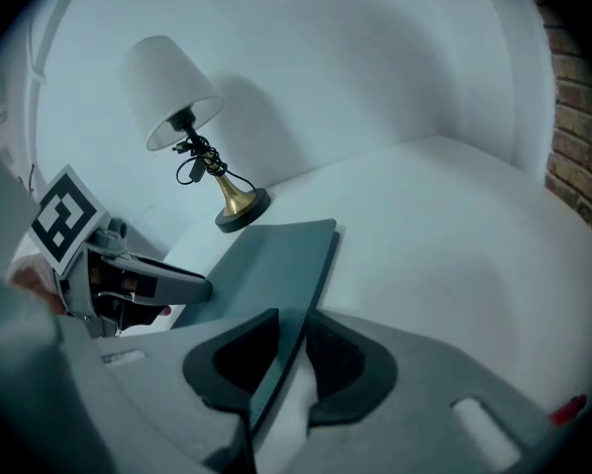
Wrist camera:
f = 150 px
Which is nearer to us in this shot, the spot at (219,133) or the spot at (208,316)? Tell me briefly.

That's the spot at (208,316).

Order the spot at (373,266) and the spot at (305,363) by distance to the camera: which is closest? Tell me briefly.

It looks like the spot at (305,363) is nearer.

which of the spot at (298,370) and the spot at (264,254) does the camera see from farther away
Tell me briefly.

The spot at (264,254) is the farther one.

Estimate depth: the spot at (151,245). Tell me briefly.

About 61.1cm from the camera.

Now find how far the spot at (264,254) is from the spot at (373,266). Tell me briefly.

The distance is about 11.1cm.

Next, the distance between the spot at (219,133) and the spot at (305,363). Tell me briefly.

Somewhere around 44.1cm.

